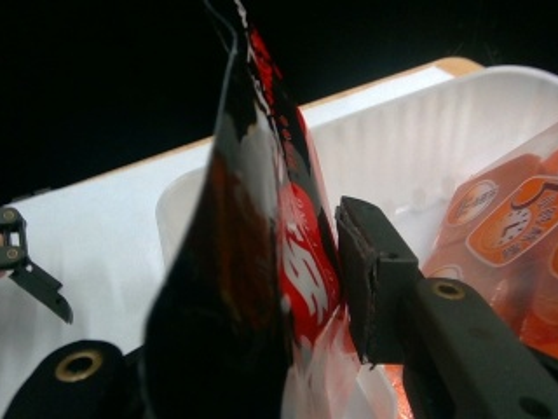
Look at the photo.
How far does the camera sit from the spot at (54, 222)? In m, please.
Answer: 0.340
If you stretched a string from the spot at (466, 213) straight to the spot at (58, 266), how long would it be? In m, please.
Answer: 0.300
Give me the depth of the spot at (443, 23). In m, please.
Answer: 1.234
